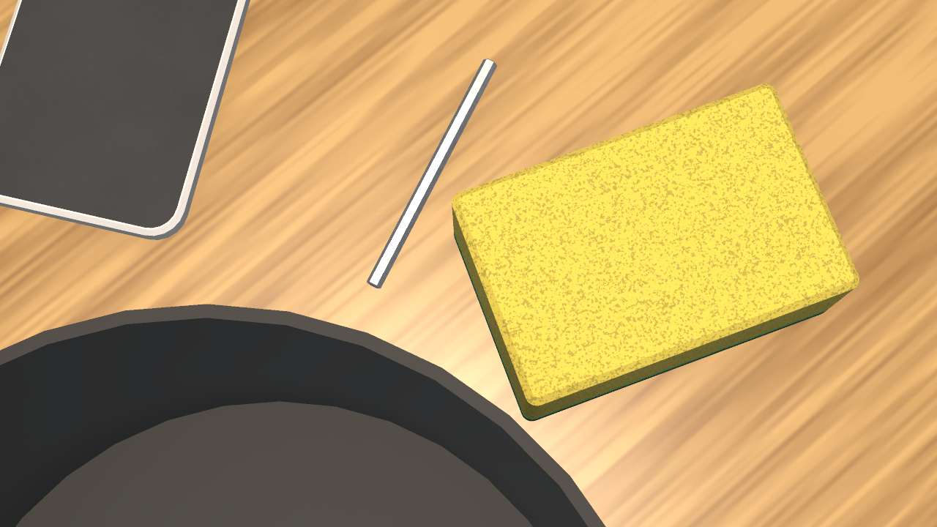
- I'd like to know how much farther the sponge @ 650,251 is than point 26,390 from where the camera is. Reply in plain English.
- Relative to point 26,390, the sponge @ 650,251 is further back by 6.0 centimetres.
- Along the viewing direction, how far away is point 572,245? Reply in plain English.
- From the lens, point 572,245 is about 37.1 centimetres away.
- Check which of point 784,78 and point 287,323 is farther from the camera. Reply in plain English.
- Between point 287,323 and point 784,78, the one that lies farther from the camera is point 784,78.
